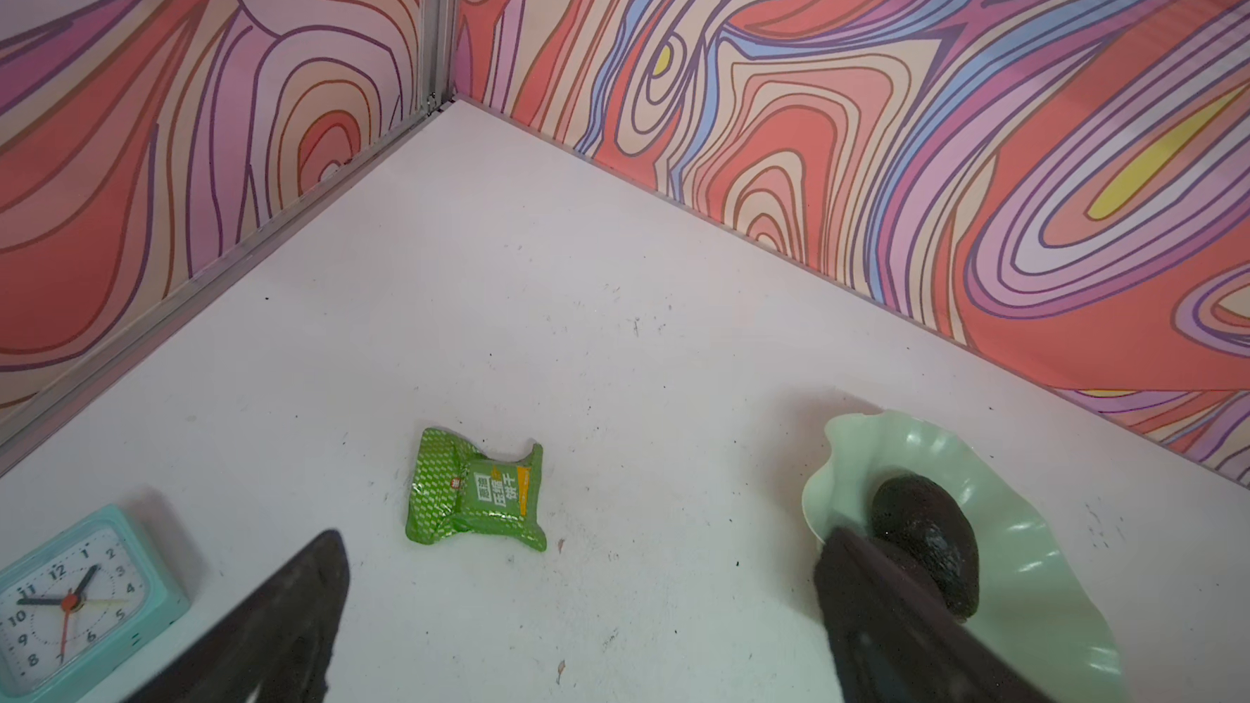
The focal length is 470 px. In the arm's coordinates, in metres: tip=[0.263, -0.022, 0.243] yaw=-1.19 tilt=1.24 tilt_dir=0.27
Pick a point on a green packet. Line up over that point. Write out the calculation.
Green packet: pixel (469, 490)
Going straight down, the gripper lands at: (440, 693)
Offset right in the image ≈ -0.001 m
Offset up in the image ≈ 0.094 m
Image right, in the arm's axes = (cos(yaw), sin(yaw)) = (cos(-1.19), sin(-1.19)) = (0.372, -0.928)
Image up, in the arm's axes = (-sin(yaw), cos(yaw)) = (0.928, 0.372)
Move = offset right × image right + offset up × image up = -0.001 × (0.372, -0.928) + 0.094 × (0.928, 0.372) = (0.087, 0.036) m
Goal = tip + move = (0.263, -0.022) + (0.087, 0.036) = (0.350, 0.014) m
Length of the move = √(0.087² + 0.036²) = 0.094 m
Already lined up (within 0.02 m)? 0.094 ≥ 0.02, so no
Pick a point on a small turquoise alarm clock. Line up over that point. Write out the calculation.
Small turquoise alarm clock: pixel (65, 613)
Going straight down, the gripper lands at: (440, 693)
Offset right in the image ≈ -0.175 m
Offset up in the image ≈ 0.021 m
Image right, in the arm's axes = (cos(yaw), sin(yaw)) = (cos(-1.19), sin(-1.19)) = (0.372, -0.928)
Image up, in the arm's axes = (-sin(yaw), cos(yaw)) = (0.928, 0.372)
Move = offset right × image right + offset up × image up = -0.175 × (0.372, -0.928) + 0.021 × (0.928, 0.372) = (-0.046, 0.170) m
Goal = tip + move = (0.263, -0.022) + (-0.046, 0.170) = (0.217, 0.148) m
Length of the move = √((-0.046)² + 0.170²) = 0.176 m
Already lined up (within 0.02 m)? 0.176 ≥ 0.02, so no
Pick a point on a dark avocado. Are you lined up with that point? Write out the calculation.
Dark avocado: pixel (919, 520)
Going straight down, the gripper lands at: (440, 693)
Offset right in the image ≈ 0.326 m
Offset up in the image ≈ 0.093 m
Image right, in the arm's axes = (cos(yaw), sin(yaw)) = (cos(-1.19), sin(-1.19)) = (0.372, -0.928)
Image up, in the arm's axes = (-sin(yaw), cos(yaw)) = (0.928, 0.372)
Move = offset right × image right + offset up × image up = 0.326 × (0.372, -0.928) + 0.093 × (0.928, 0.372) = (0.208, -0.268) m
Goal = tip + move = (0.263, -0.022) + (0.208, -0.268) = (0.471, -0.290) m
Length of the move = √(0.208² + (-0.268)²) = 0.339 m
Lined up (within 0.02 m)? 0.339 ≥ 0.02, so no
